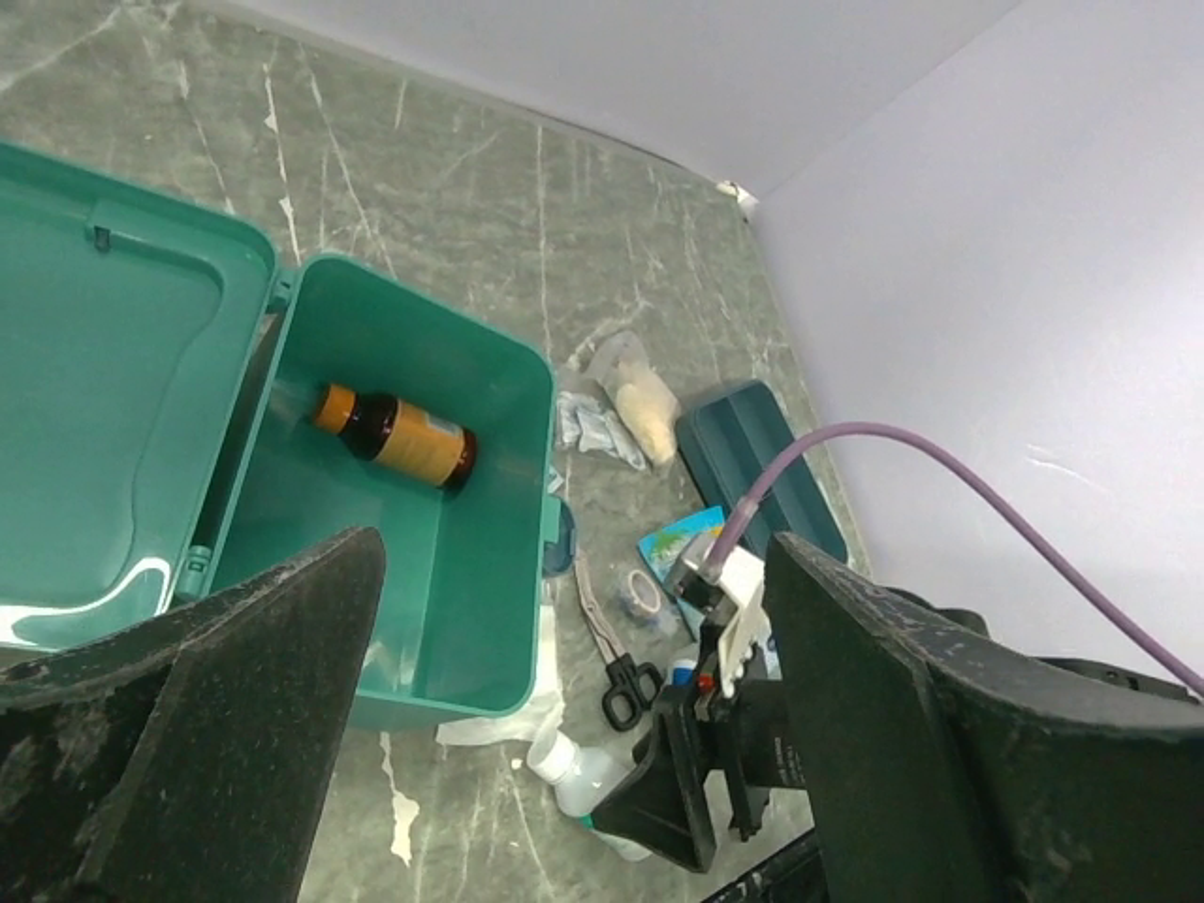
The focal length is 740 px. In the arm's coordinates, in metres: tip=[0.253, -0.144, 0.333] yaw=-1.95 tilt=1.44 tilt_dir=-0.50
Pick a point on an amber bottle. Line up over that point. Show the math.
Amber bottle: pixel (396, 429)
Where the gripper would land: (197, 739)
Error right in the image ≈ 0.058 m
Error up in the image ≈ 0.182 m
Image right, in the arm's axes = (cos(yaw), sin(yaw)) = (cos(-1.95), sin(-1.95)) = (-0.370, -0.929)
Image up, in the arm's axes = (-sin(yaw), cos(yaw)) = (0.929, -0.370)
Move = error right * image right + error up * image up = 0.058 * (-0.370, -0.929) + 0.182 * (0.929, -0.370) = (0.148, -0.121) m
Goal = tip + move = (0.253, -0.144) + (0.148, -0.121) = (0.401, -0.265) m
Length of the move = sqrt(0.148^2 + (-0.121)^2) = 0.191 m
Already lined up (within 0.02 m)? 0.191 >= 0.02, so no
